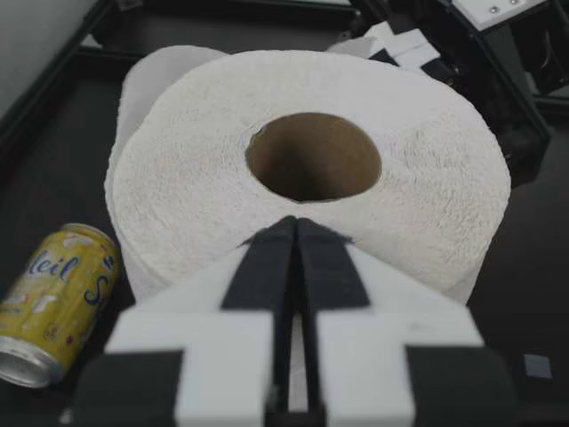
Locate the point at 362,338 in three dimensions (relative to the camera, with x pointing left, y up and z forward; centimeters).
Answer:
(-0.7, -1.5, 6.6)

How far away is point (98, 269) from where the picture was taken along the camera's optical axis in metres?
0.350

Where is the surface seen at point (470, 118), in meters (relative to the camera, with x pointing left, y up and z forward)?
(-0.049, 0.026, 0.164)

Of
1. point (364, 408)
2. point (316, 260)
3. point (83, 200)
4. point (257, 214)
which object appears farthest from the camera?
point (83, 200)

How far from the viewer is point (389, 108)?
0.164 m

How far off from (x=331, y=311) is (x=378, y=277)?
1.3 centimetres

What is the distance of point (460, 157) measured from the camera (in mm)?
151

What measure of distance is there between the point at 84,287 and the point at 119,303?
50mm

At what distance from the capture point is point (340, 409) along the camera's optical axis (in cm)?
5.7

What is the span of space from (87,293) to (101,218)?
123 millimetres

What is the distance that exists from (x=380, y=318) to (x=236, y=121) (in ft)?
0.295

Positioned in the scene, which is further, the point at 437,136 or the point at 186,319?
the point at 437,136

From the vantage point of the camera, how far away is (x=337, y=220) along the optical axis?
0.127 meters

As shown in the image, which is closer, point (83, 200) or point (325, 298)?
point (325, 298)

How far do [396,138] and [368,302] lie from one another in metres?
0.084

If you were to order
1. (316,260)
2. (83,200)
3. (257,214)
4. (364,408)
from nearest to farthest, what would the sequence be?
(364,408), (316,260), (257,214), (83,200)

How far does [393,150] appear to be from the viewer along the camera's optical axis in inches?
5.70

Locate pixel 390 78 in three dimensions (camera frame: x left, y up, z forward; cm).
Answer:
(-2.8, 4.1, 17.6)

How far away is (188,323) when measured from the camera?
6.9 centimetres

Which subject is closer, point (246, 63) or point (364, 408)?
point (364, 408)

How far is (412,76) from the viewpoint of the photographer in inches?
6.99

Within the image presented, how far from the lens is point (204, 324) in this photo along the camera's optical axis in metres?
0.068
